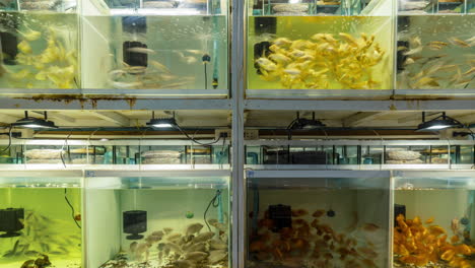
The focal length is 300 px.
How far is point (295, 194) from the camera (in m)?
1.321
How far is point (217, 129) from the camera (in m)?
1.844
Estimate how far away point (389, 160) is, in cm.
176.6
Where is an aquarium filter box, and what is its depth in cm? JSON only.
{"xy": [135, 223], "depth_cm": 135.1}
